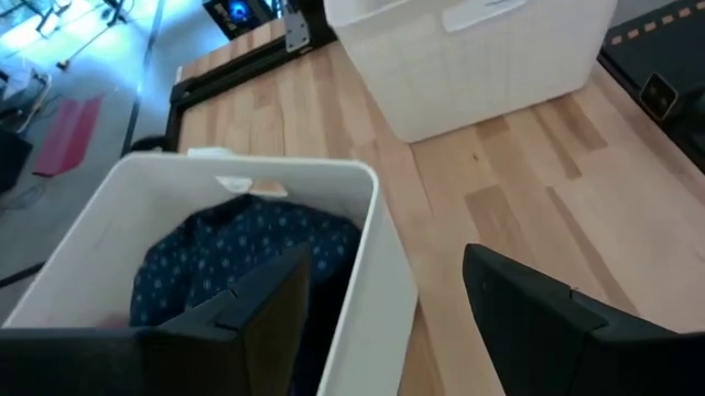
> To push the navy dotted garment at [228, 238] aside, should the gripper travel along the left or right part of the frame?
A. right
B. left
B
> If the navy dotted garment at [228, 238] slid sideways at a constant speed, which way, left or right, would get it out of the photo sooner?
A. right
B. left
B
